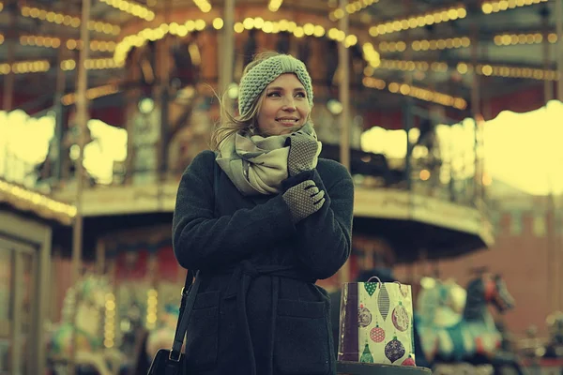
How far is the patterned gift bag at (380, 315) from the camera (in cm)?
337.9
